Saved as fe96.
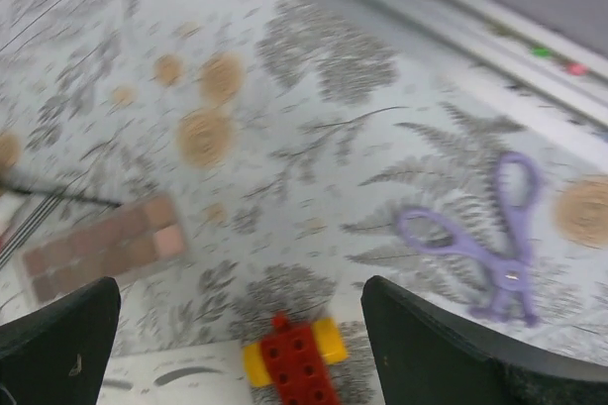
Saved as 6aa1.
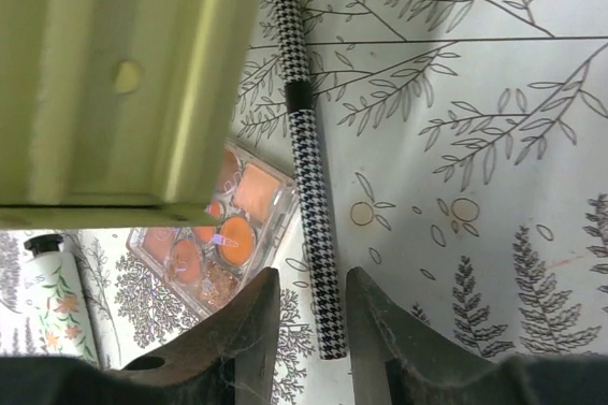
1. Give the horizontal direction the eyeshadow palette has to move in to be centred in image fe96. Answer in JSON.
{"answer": "right"}
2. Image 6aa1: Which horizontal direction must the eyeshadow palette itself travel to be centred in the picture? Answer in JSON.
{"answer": "right"}
